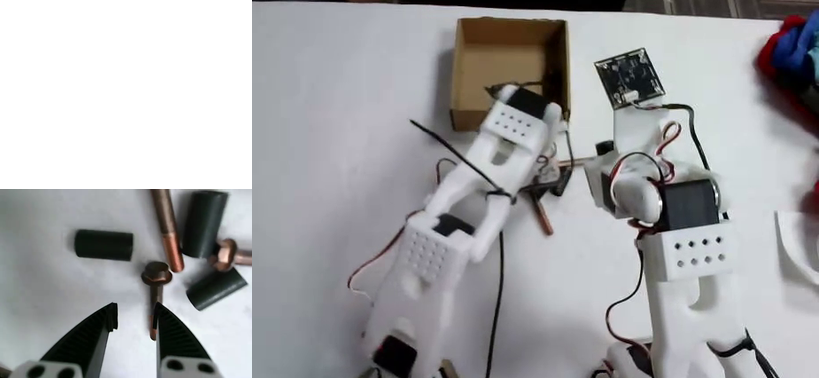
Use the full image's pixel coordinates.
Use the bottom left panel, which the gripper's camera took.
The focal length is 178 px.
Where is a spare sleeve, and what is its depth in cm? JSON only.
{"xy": [104, 245], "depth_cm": 11.6}
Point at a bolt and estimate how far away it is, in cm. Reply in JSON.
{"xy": [156, 284], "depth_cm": 12.6}
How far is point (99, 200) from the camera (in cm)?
11.0
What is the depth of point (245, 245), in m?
0.115
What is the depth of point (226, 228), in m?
0.112
